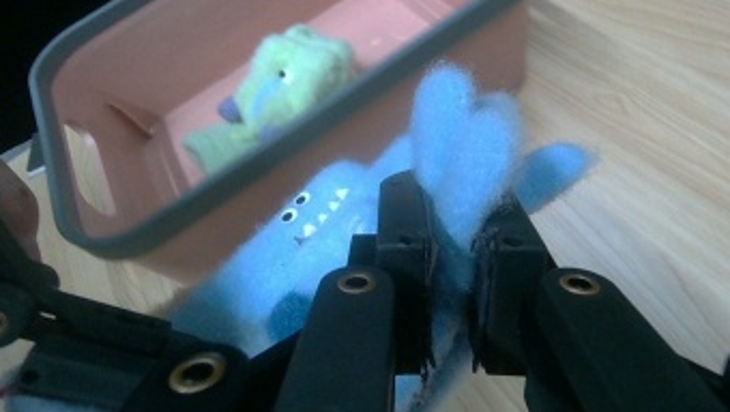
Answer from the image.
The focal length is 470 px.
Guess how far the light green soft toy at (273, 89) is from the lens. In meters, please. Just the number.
0.277
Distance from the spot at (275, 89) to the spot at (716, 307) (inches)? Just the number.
9.8
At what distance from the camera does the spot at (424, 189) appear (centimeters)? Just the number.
9.8
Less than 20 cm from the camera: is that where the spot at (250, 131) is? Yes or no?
no
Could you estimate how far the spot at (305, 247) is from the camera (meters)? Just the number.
0.106
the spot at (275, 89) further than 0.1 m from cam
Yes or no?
yes
